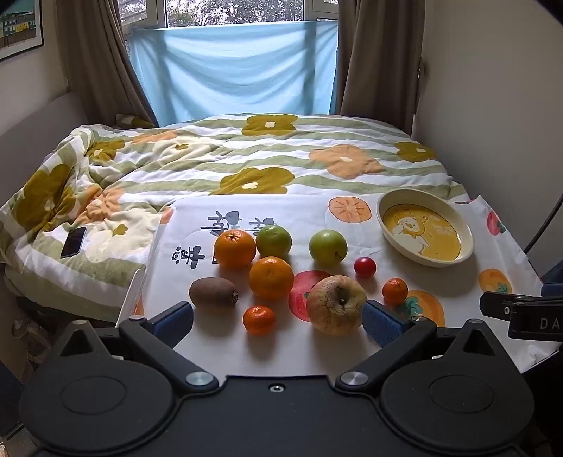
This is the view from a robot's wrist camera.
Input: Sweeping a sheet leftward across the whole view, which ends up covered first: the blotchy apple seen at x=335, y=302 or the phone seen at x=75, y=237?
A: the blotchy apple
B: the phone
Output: A: the blotchy apple
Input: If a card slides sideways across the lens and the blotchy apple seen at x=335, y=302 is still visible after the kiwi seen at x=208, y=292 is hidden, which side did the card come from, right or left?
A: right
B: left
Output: B: left
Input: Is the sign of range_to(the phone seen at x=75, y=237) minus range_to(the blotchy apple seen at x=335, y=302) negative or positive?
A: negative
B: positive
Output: B: positive
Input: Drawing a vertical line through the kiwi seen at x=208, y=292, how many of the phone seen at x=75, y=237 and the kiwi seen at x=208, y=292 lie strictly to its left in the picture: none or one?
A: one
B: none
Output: A: one
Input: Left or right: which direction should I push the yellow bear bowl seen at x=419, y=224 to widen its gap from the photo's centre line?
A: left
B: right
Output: B: right
